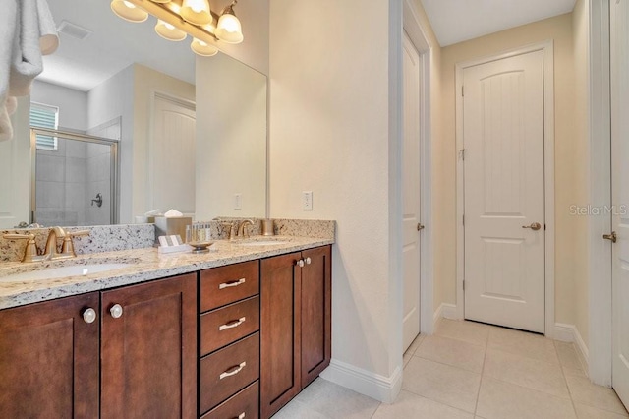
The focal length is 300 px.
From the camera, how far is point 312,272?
166cm

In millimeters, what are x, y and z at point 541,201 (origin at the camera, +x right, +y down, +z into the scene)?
(1877, -69, 2467)

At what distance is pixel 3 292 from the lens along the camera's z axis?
685 mm

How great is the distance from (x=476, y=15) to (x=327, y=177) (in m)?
1.95

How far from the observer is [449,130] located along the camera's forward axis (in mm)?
2875

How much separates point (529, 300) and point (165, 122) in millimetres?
3040

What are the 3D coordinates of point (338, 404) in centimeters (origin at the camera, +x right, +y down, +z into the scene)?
(13, 105, 160)

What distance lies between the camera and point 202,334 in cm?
108

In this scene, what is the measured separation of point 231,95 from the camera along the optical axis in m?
2.00

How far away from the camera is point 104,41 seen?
4.49 ft

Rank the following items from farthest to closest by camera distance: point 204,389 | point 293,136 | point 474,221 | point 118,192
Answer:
point 474,221 → point 293,136 → point 118,192 → point 204,389

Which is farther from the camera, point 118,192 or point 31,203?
point 118,192

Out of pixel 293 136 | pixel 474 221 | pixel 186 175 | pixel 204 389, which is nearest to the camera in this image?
pixel 204 389

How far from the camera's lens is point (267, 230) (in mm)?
2025

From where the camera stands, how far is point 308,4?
197 centimetres

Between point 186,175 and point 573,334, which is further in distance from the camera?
point 573,334

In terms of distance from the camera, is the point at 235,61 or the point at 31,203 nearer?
the point at 31,203

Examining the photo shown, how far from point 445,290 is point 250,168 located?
7.15 feet

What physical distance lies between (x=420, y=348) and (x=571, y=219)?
1.56 m

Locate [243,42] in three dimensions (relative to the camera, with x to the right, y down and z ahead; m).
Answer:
(-0.47, -1.10, 1.97)

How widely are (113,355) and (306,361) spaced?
1017 mm

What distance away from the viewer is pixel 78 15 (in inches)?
50.0

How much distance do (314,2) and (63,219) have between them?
6.14ft
